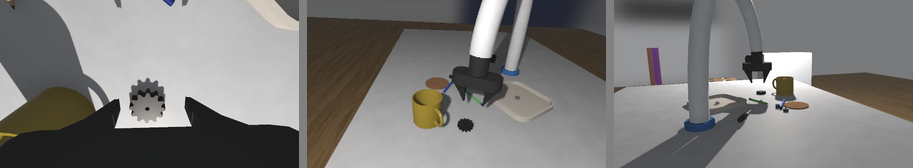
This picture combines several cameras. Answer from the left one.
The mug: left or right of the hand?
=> left
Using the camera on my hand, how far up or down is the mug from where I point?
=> down 20 millimeters
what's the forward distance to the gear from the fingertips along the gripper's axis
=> roughly 51 millimeters
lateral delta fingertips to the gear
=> left 7 millimeters
